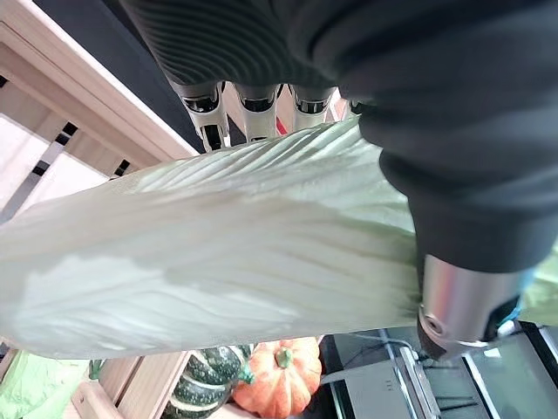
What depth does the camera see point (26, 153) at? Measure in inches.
13.0 inches from the camera.
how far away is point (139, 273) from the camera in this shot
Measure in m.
About 0.092 metres from the camera.
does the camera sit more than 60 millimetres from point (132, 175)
Yep
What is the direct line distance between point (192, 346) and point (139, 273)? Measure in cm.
Best guess: 3.7 centimetres.
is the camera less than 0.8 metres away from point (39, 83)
Yep
